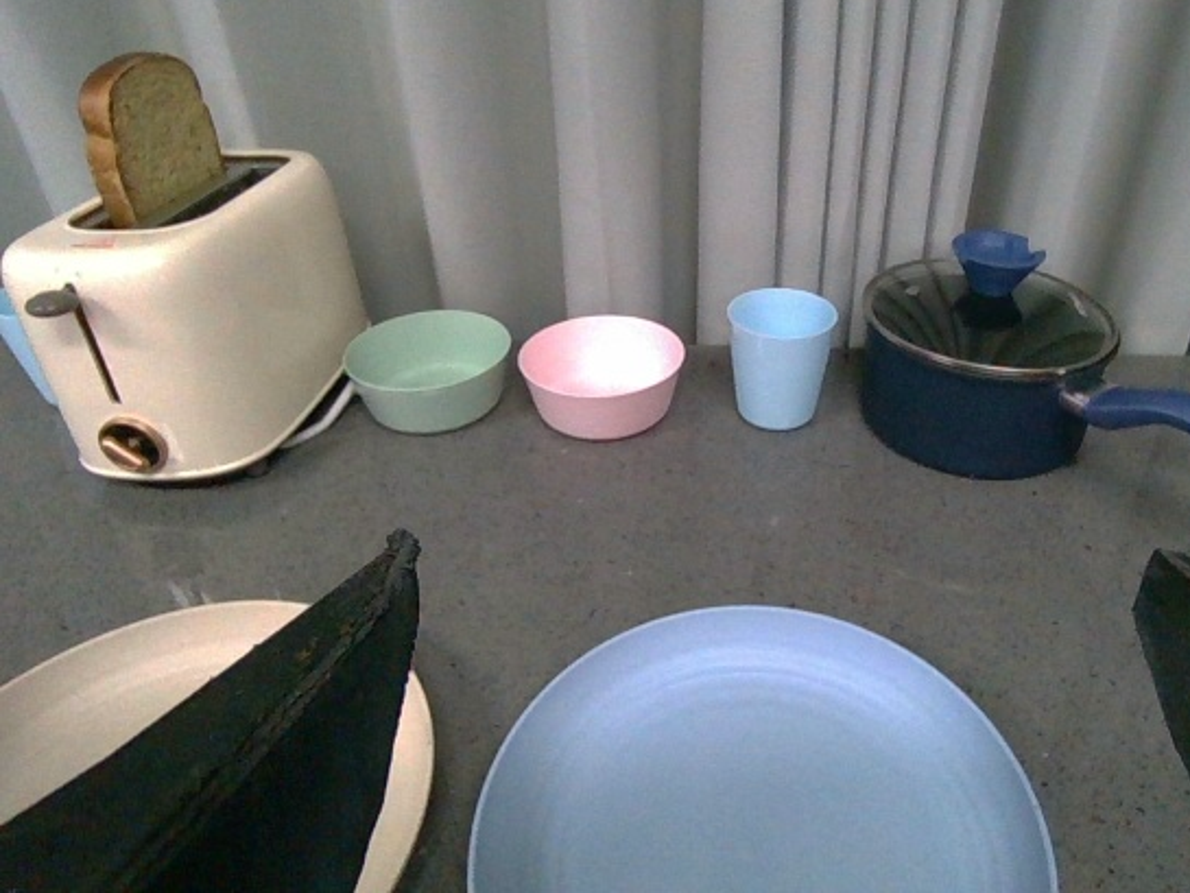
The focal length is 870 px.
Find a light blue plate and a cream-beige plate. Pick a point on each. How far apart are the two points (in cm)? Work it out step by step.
Light blue plate: pixel (765, 765), depth ≈ 37.9 cm
Cream-beige plate: pixel (132, 699), depth ≈ 39.3 cm
Difference across the image ≈ 28.9 cm
Depth difference = 39.3 - 37.9 = 1.4 cm
Total distance = sqrt(difference across the image^2 + depth difference^2) = sqrt(28.9^2 + 1.4^2) = 28.9 cm
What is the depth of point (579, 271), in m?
0.687
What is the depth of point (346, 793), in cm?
8.3
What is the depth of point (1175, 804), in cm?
36.9
